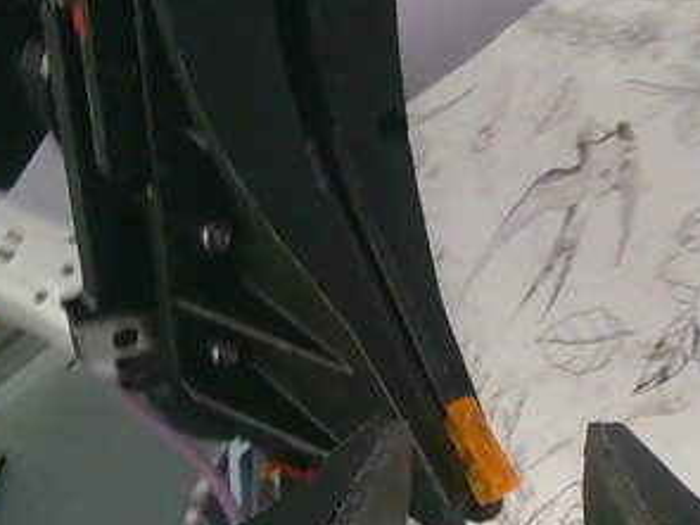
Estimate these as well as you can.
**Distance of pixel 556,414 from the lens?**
475 millimetres

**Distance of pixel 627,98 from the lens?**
578 millimetres

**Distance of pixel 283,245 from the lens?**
184 millimetres

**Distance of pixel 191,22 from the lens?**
182 millimetres

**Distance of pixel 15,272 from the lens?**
466 millimetres

